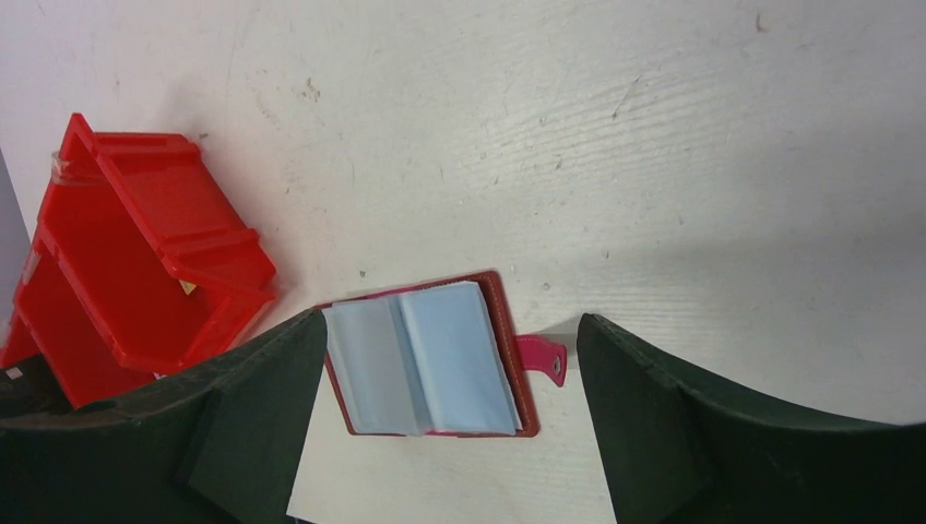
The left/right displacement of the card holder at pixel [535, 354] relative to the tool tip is 0.05 meters right.
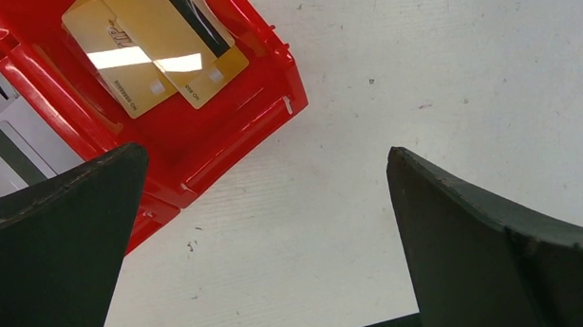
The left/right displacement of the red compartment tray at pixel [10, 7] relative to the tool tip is 0.15 meters left.
